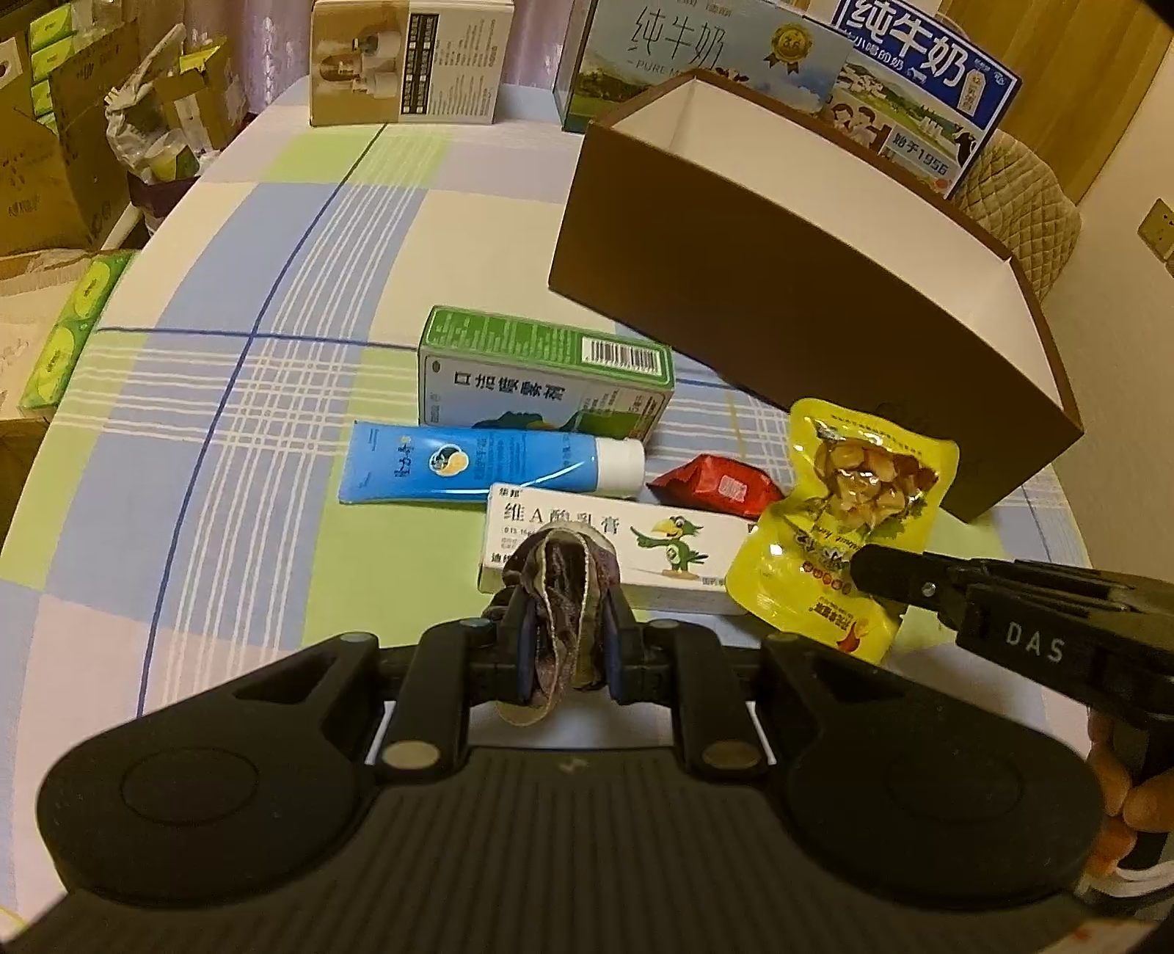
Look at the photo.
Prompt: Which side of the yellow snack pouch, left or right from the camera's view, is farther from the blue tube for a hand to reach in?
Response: right

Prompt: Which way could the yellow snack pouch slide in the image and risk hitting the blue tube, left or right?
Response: left

